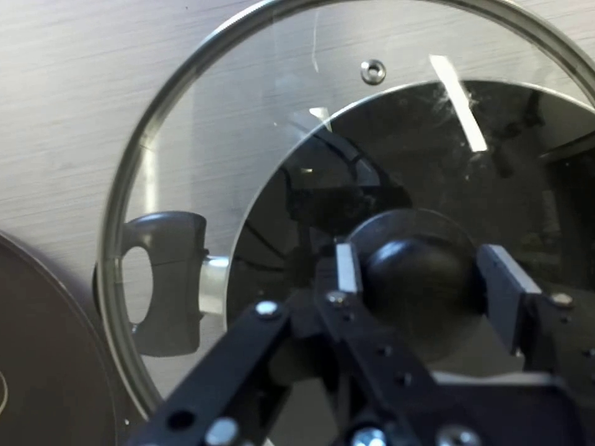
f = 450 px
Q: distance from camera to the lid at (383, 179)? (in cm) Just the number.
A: 20.6
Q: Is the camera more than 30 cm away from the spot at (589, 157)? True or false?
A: False.
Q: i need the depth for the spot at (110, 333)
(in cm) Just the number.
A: 21.4
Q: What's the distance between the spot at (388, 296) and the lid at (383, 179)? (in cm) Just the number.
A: 6.7
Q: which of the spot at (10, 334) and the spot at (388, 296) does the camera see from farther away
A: spot at (10, 334)
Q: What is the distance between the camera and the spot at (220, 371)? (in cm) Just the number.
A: 9.6
